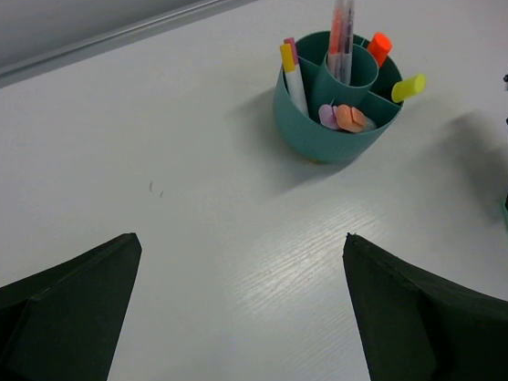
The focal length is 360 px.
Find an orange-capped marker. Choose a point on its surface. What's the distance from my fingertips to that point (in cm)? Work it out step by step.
Where the fingertips would meet: at (237, 242), depth: about 14.9 cm
Orange-capped marker: at (379, 47), depth: about 39.6 cm
Forward = object depth - fingertip depth = 39.6 - 14.9 = 24.7 cm
Right of the fingertips: about 14.7 cm
Down from the fingertips: about -18.6 cm
Distance = sqrt(forward^2 + right^2 + down^2) = sqrt(24.7^2 + 14.7^2 + (-18.6)^2) = 34.2 cm
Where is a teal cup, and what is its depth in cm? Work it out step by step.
Position in the image: (322, 145)
Edges: (295, 149), (366, 52)
Apparent span = sqrt((366 - 295)^2 + (149 - 52)^2) = 120 px
Actual span: about 13.8 cm
Distance from the camera = focal length * actual span / apparent span = 360 * 13.8 / 120 = 41.4 cm
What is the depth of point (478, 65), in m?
0.584
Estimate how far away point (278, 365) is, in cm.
38.3
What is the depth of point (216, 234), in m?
0.427
